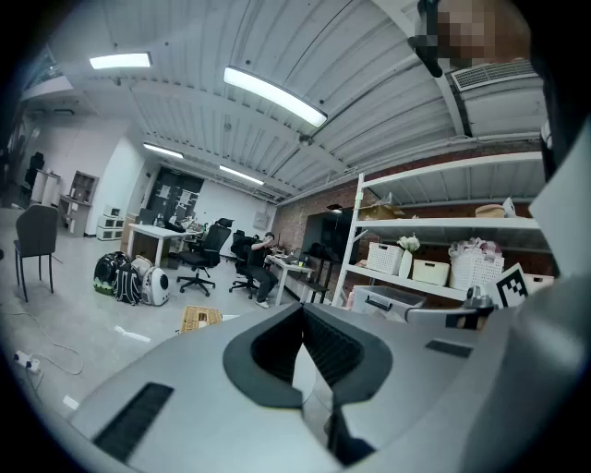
**Question:** Report the depth difference of the point at (172, 255) with respect to the point at (360, 221).
**Answer:** 3.3 ft

**Question:** how far away is the point at (251, 152) from the camera in this shot
**Answer:** 9.4 ft

**Question:** Given the point at (274, 293) and the point at (410, 177), return the one closer to the camera.
**Answer:** the point at (410, 177)

**Question:** What's the camera depth reading for the point at (208, 203)?
**Answer:** 14.4 ft

**Question:** What distance separates the point at (291, 298) from the camera?
**Answer:** 9.0 ft

**Question:** Calculate the distance from the point at (208, 203) to the point at (274, 293).
**Answer:** 12.8 ft

**Question:** Estimate the real-world distance between the point at (410, 177) and the point at (172, 255).
**Answer:** 12.6 ft

**Question:** dist the point at (360, 221) to the point at (291, 298)?
**Answer:** 7.2 ft

